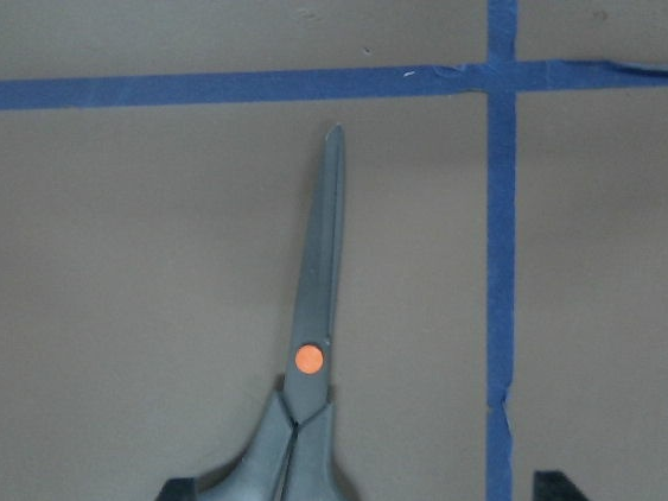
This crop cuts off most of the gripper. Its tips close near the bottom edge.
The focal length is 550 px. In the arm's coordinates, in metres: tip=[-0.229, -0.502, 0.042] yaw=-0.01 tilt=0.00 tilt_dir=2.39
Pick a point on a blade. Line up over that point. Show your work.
Blade: at (306, 385)
Where the gripper would land: (353, 429)
Error right in the picture ≈ -0.017 m
Error up in the picture ≈ 0.018 m
Picture right, in the arm's axes = (cos(yaw), sin(yaw)) = (cos(-0.01), sin(-0.01)) = (1.000, -0.010)
Picture up, in the arm's axes = (-sin(yaw), cos(yaw)) = (0.010, 1.000)
Move = error right × picture right + error up × picture up = -0.017 × (1.000, -0.010) + 0.018 × (0.010, 1.000) = (-0.017, 0.018) m
Target = tip + move = (-0.229, -0.502) + (-0.017, 0.018) = (-0.246, -0.484) m
Length of the move = √((-0.017)² + 0.018²) = 0.025 m
Already lined up (within 0.02 m)? 0.025 ≥ 0.02, so no
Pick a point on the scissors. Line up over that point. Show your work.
Scissors: at (282, 480)
Where the gripper would land: (353, 429)
Error right in the picture ≈ -0.027 m
Error up in the picture ≈ -0.017 m
Picture right, in the arm's axes = (cos(yaw), sin(yaw)) = (cos(-0.01), sin(-0.01)) = (1.000, -0.010)
Picture up, in the arm's axes = (-sin(yaw), cos(yaw)) = (0.010, 1.000)
Move = error right × picture right + error up × picture up = -0.027 × (1.000, -0.010) + (-0.017) × (0.010, 1.000) = (-0.027, -0.017) m
Target = tip + move = (-0.229, -0.502) + (-0.027, -0.017) = (-0.256, -0.519) m
Length of the move = √((-0.027)² + (-0.017)²) = 0.032 m
Already lined up (within 0.02 m)? 0.032 ≥ 0.02, so no
